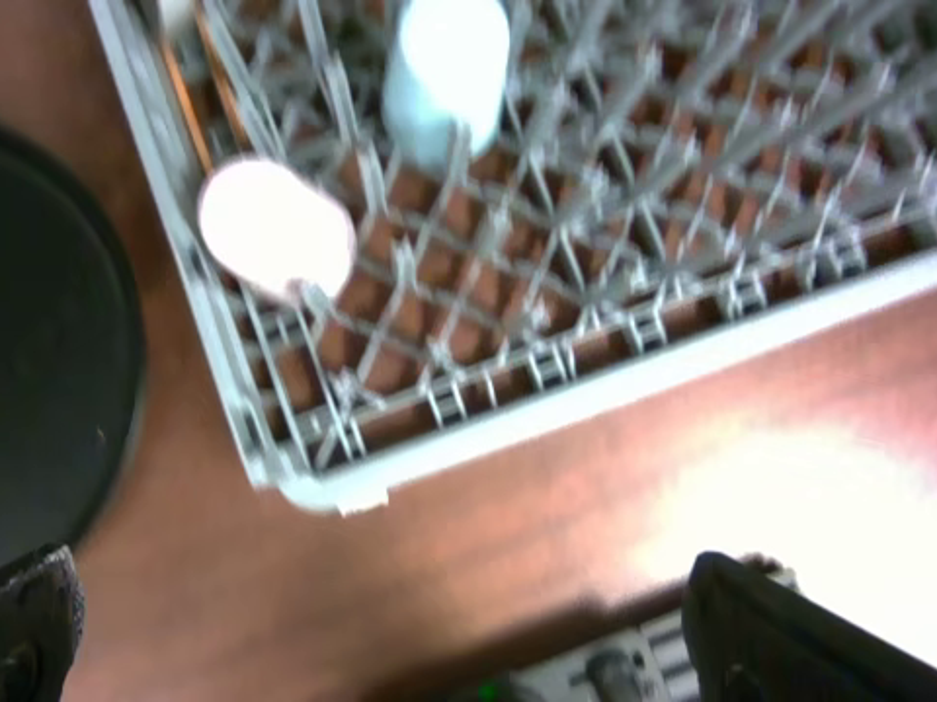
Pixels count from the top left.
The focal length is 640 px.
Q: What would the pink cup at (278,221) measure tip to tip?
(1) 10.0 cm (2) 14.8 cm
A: 1
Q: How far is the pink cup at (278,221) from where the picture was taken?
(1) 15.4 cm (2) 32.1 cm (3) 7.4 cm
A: 2
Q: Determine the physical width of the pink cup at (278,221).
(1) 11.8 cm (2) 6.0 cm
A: 2
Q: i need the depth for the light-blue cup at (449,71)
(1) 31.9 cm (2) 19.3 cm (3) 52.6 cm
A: 1
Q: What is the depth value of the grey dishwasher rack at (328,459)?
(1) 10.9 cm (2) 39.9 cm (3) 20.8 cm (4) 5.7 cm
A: 2
